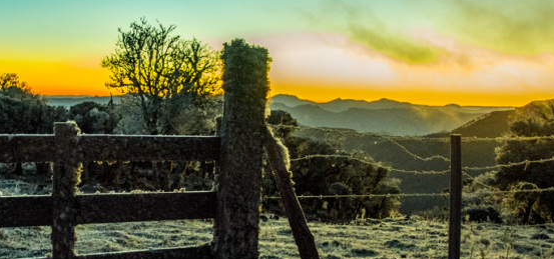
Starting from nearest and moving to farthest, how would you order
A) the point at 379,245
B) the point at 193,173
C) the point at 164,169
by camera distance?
the point at 379,245 → the point at 164,169 → the point at 193,173

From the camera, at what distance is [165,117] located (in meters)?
35.2

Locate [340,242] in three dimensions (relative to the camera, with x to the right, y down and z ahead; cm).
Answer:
(149, 276, 1219)

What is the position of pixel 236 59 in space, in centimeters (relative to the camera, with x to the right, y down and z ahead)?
(-35, -58, 415)

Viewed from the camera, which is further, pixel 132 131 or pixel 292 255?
pixel 132 131

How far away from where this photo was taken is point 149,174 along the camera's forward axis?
32367 mm

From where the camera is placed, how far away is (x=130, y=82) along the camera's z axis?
36351 millimetres

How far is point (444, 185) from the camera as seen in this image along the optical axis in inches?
2345

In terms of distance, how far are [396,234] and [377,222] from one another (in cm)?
381

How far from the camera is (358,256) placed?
1077cm

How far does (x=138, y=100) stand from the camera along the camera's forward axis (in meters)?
36.9

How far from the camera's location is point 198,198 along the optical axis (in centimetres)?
409

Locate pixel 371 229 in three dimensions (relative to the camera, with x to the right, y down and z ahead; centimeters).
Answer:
(274, 300, 1508)

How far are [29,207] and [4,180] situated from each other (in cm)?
1928

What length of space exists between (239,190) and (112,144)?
1100 millimetres

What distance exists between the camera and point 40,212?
346 centimetres

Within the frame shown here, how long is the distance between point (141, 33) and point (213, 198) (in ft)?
115

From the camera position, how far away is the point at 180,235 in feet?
39.0

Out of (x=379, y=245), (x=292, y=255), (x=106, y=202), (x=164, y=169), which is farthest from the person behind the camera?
(x=164, y=169)

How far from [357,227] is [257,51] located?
12.2 metres

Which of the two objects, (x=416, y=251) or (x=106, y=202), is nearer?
(x=106, y=202)

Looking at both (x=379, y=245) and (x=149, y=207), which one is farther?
(x=379, y=245)

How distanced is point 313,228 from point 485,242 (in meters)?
4.63
